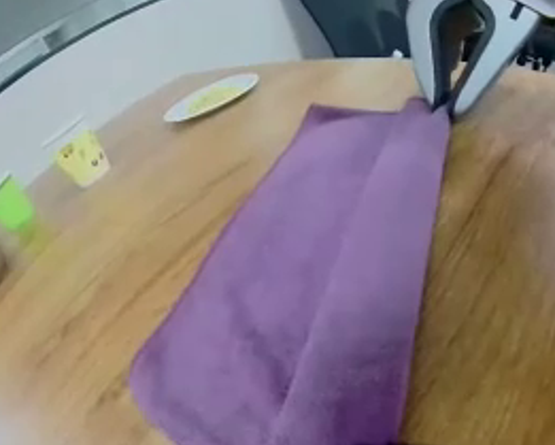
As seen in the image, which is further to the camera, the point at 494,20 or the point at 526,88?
the point at 526,88

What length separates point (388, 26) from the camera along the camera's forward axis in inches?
44.11

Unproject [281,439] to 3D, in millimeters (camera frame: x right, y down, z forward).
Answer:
(-3, 92, 120)

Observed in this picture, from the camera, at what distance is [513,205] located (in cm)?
15.5

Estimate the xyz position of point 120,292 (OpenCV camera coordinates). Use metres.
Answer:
(-0.117, 0.047, 0.235)

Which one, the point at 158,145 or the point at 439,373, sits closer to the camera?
the point at 439,373

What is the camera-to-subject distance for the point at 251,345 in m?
0.152

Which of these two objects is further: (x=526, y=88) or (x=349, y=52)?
(x=349, y=52)

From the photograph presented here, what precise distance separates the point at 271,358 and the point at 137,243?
0.599 ft

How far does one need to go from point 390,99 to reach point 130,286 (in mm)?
294

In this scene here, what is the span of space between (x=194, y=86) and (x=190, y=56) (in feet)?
0.935

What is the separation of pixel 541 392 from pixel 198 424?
0.149m

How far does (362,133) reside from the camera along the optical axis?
27.3 centimetres

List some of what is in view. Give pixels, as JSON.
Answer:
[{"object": "green cup", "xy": [11, 205]}]

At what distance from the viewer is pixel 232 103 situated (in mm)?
484

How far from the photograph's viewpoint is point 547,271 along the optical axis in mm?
116

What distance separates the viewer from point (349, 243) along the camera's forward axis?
0.561ft

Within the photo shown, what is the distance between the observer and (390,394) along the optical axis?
0.109 meters
